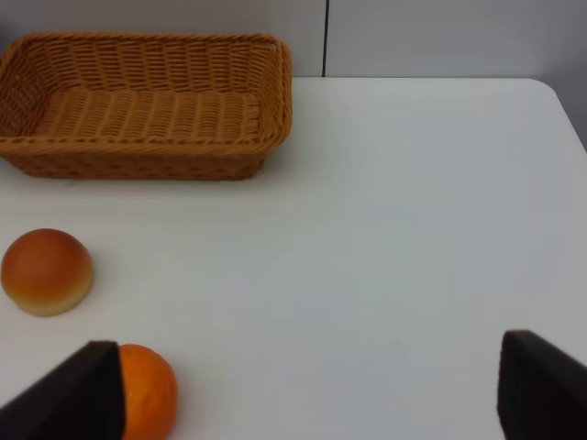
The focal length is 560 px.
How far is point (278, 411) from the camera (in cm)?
39.6
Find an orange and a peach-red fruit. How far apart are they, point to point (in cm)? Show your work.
Orange: pixel (148, 393), depth: about 34.3 cm
Peach-red fruit: pixel (46, 271), depth: about 41.6 cm
Difference in the image plane: about 11.6 cm
Depth difference = 41.6 - 34.3 = 7.3 cm
Distance = sqrt(difference in the image plane^2 + depth difference^2) = sqrt(11.6^2 + 7.3^2) = 13.7 cm
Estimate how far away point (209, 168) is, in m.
0.535
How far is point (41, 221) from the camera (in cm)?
50.9
